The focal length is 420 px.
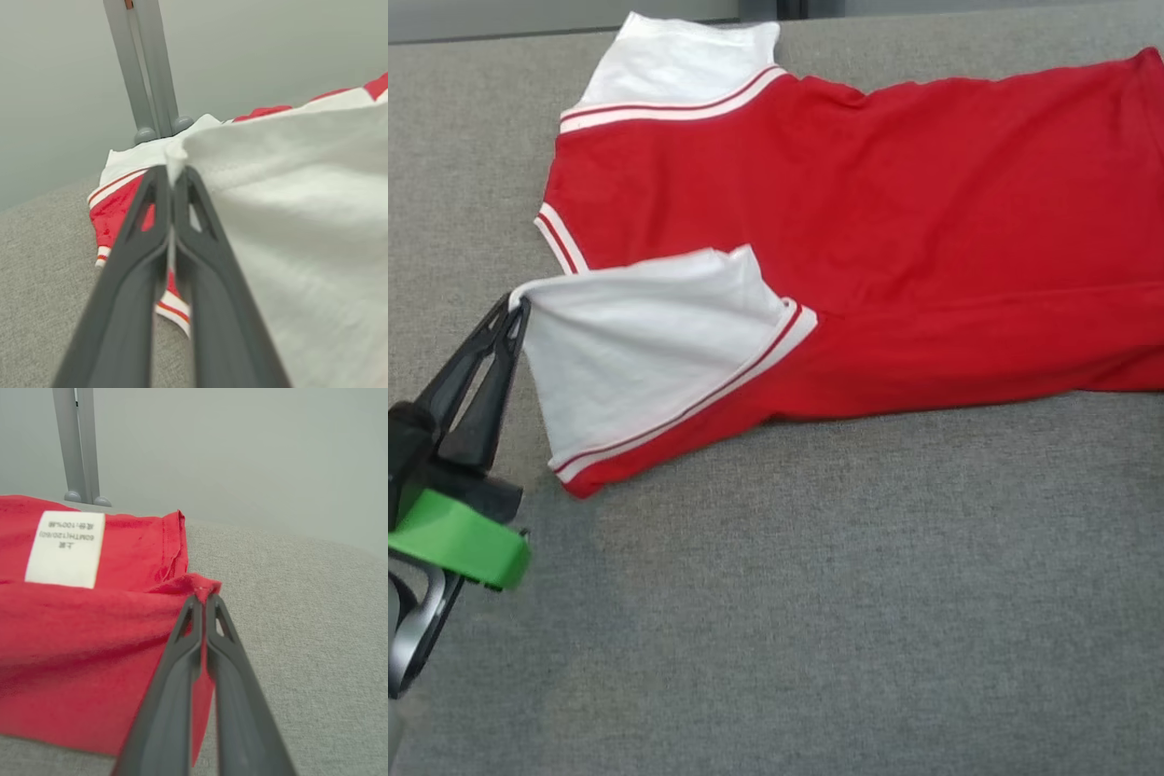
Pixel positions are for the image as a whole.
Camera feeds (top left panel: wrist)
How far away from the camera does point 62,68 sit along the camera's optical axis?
1.959 ft

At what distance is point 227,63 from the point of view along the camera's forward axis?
713 millimetres

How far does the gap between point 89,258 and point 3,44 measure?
40.9 centimetres

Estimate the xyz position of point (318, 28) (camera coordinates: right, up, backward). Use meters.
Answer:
(0.228, 0.304, -0.760)

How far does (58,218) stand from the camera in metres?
0.336

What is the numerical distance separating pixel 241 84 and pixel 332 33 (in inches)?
8.08

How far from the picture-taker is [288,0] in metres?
0.702

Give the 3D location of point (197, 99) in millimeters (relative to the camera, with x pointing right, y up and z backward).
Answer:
(7, 167, -722)

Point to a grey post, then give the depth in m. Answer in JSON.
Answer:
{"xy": [149, 9], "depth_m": 0.606}

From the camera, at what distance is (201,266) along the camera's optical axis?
7.8cm

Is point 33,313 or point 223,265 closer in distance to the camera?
point 223,265

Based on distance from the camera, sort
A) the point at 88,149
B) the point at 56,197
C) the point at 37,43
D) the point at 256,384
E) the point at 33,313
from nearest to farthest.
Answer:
the point at 256,384, the point at 33,313, the point at 56,197, the point at 37,43, the point at 88,149

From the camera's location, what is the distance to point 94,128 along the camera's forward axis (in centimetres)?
67.0

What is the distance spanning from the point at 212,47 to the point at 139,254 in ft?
2.161

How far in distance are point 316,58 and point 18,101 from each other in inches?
21.50

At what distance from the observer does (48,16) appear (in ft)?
1.812

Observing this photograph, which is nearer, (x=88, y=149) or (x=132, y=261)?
(x=132, y=261)

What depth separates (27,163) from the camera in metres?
0.647
